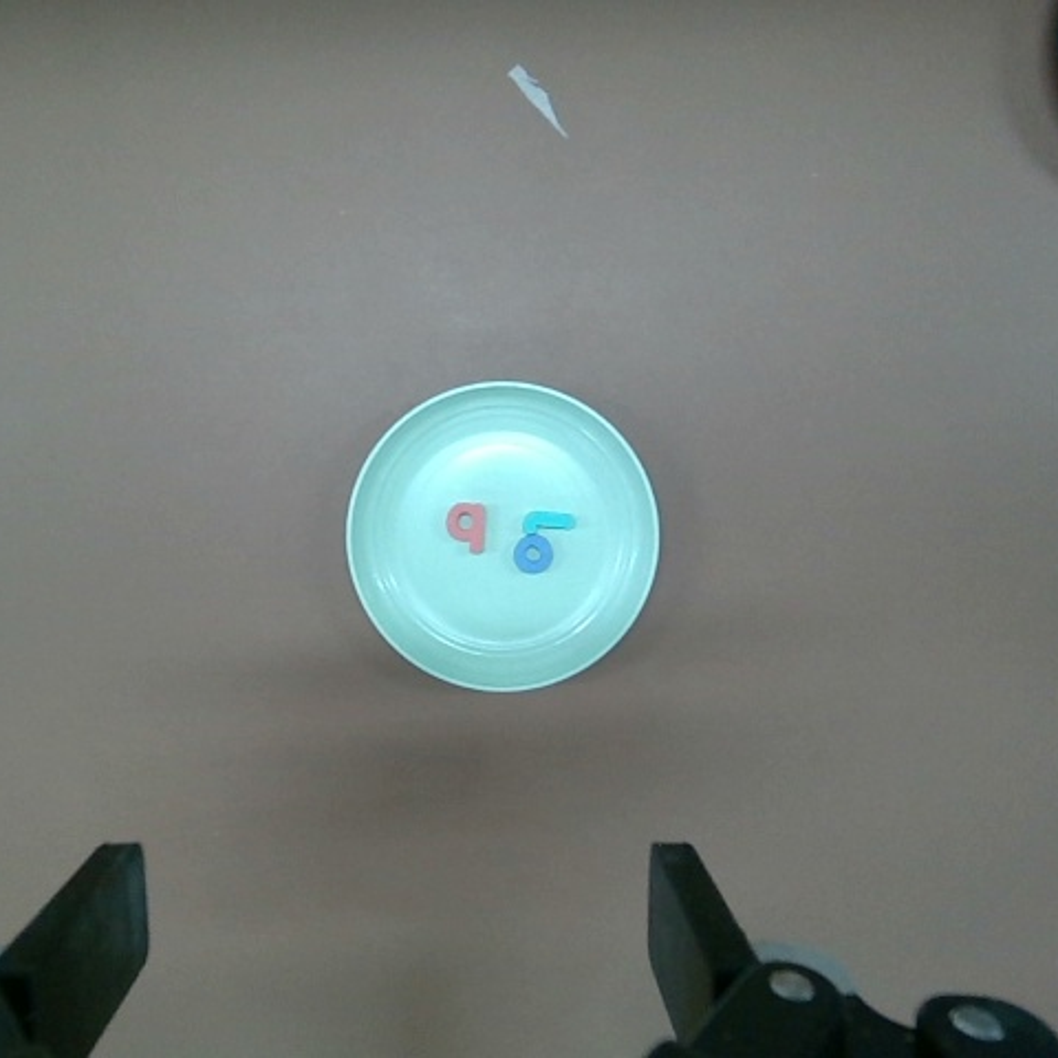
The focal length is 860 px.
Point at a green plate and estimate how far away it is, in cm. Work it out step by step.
Location: (503, 512)
Edge pixels: (364, 467), (640, 605)
Size in pixels = sqrt((640 - 364)**2 + (605 - 467)**2) = 309 px
Real size ~ 19.6 cm
Distance = focal length * real size / size in pixels = 860 * 19.6 / 309 = 54.6 cm
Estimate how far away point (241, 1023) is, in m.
0.604
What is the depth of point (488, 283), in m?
0.550
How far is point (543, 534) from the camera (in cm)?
55.9
